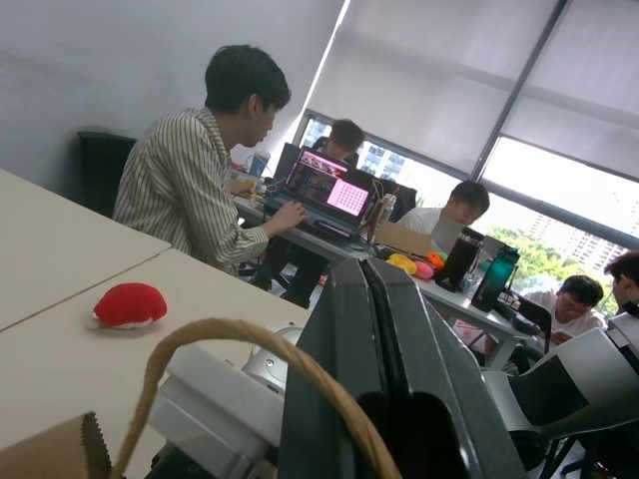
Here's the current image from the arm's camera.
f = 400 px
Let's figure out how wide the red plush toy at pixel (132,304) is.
My estimate is 51 mm.

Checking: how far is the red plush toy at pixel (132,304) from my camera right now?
The red plush toy at pixel (132,304) sits about 442 mm away.

